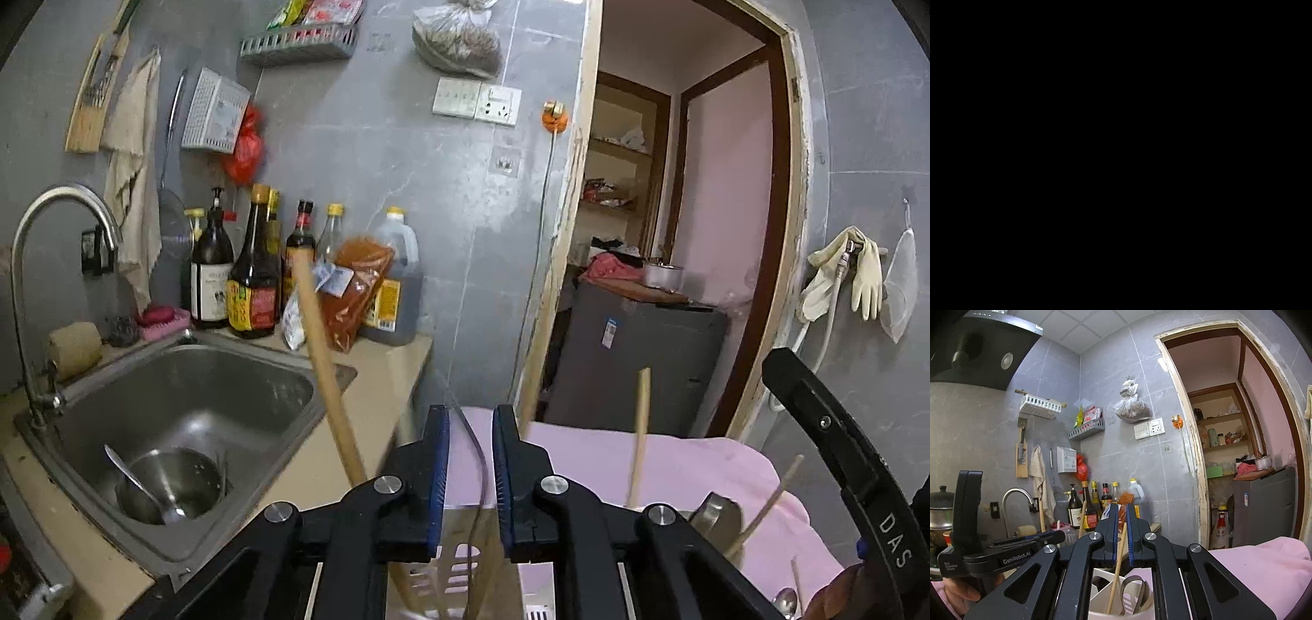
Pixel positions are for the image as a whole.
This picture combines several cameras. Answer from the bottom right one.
(1) Is pixel (1202, 442) less than 3100 millimeters out from the lens? Return a boolean.
Solution: True
(2) What's the depth to the looped metal handle at pixel (1135, 584) (mm)? Just the number.
Solution: 130
(3) I want to know how far pixel (1013, 451) is from the camera. (in mm) Just the number.
Solution: 621
(4) Hey, which is nearer the camera, pixel (1089, 422) or pixel (1230, 536)?
Solution: pixel (1089, 422)
(5) With pixel (1011, 421) as zero, what's the depth of pixel (1078, 347) (mm)? Just the number.
Solution: 410
